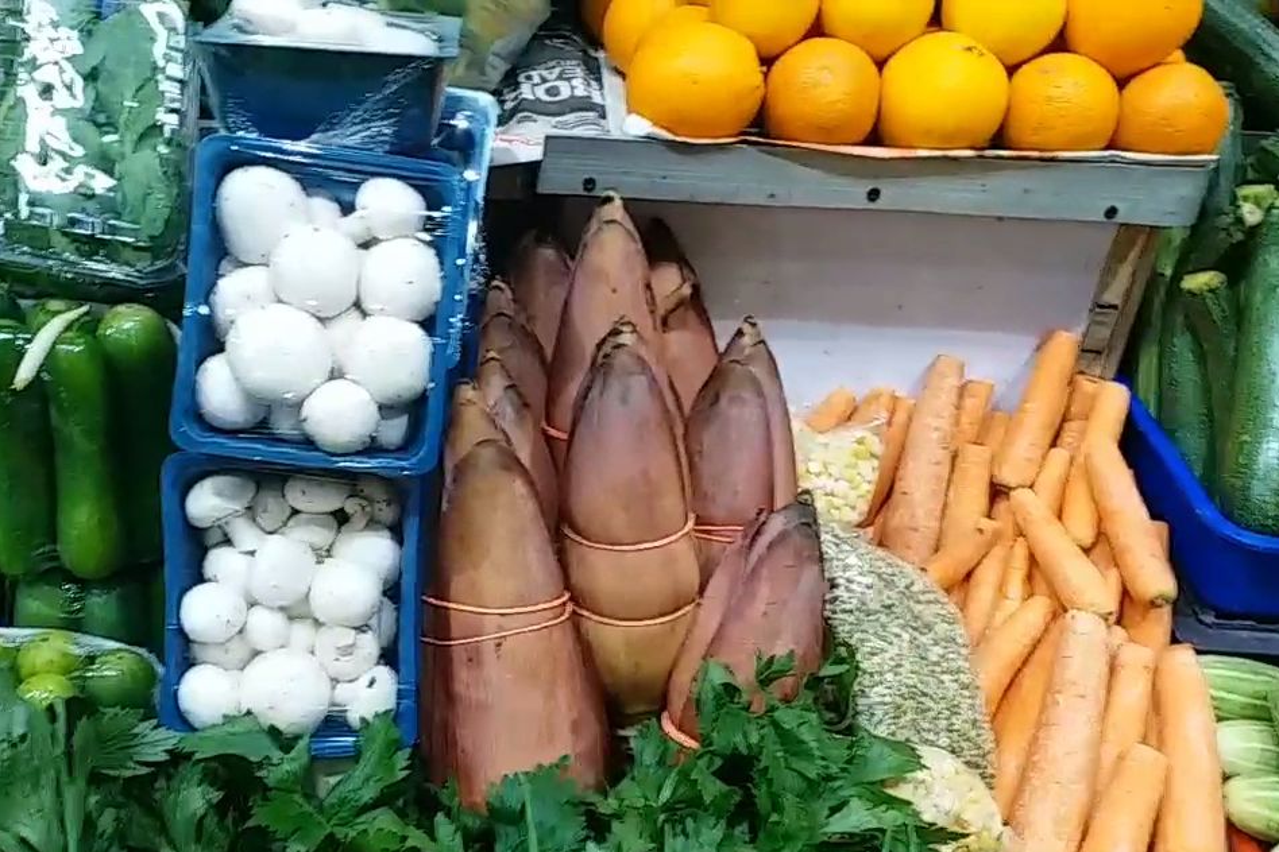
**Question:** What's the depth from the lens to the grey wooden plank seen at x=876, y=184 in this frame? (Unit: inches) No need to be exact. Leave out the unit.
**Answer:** 40

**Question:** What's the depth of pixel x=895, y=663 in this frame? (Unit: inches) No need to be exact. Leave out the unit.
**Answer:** 36

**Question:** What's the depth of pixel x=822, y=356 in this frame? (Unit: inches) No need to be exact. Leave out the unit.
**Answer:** 46

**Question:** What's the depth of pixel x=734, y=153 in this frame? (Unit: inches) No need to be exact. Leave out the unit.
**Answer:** 39

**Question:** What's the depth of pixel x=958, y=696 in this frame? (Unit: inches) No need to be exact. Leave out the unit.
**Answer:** 36

